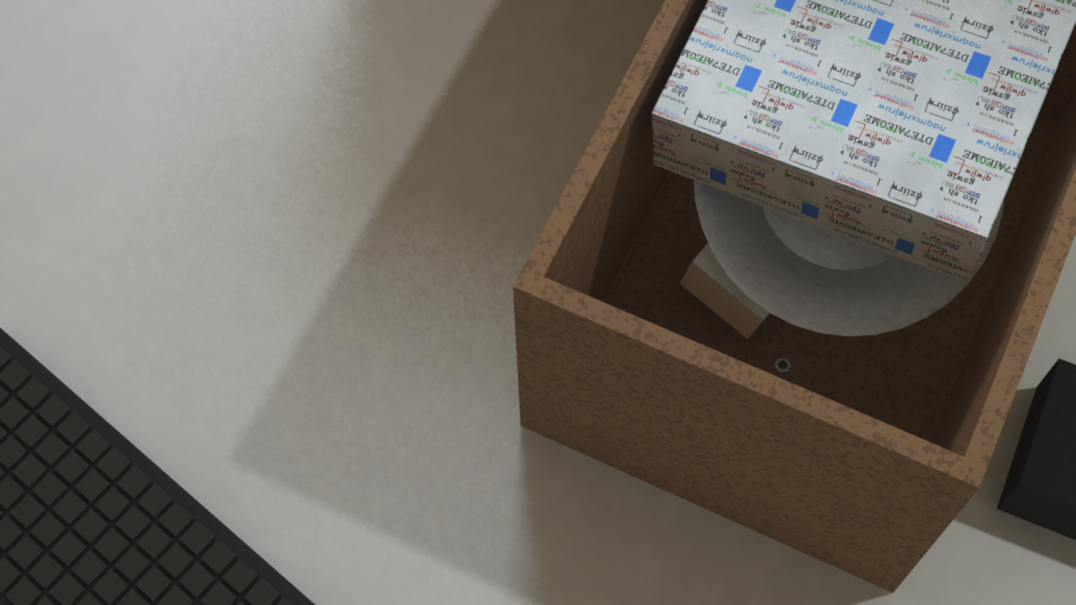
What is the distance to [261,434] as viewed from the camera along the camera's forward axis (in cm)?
103.8

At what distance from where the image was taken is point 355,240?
109.5cm

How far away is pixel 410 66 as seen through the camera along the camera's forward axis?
115.3cm

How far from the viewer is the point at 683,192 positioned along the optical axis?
3.625 feet

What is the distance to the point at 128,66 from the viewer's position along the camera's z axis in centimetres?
115.5

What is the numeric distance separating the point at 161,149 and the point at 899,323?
1.740 ft

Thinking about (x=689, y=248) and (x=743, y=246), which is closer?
(x=743, y=246)

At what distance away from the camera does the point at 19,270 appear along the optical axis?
3.569 feet

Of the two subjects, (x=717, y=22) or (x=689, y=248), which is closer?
(x=717, y=22)

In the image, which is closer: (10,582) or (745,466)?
(745,466)

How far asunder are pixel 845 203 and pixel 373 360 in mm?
346

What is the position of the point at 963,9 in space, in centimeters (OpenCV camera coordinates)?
(24.2, -16.7, 89.7)

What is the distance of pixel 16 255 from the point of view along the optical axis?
1.093m

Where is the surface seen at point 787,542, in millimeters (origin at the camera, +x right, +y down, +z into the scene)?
(158, 152, 998)

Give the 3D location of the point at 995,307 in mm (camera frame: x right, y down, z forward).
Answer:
(286, 3, 987)

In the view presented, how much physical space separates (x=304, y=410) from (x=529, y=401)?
160 mm

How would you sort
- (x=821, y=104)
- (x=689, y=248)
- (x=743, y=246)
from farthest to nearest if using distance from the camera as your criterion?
(x=689, y=248)
(x=743, y=246)
(x=821, y=104)

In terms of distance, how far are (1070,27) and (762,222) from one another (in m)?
0.211

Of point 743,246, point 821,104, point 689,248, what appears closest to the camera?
point 821,104

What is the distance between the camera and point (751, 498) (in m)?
0.958

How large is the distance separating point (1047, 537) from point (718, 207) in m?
0.301

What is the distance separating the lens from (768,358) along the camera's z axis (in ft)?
3.456

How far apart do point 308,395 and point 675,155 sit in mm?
303
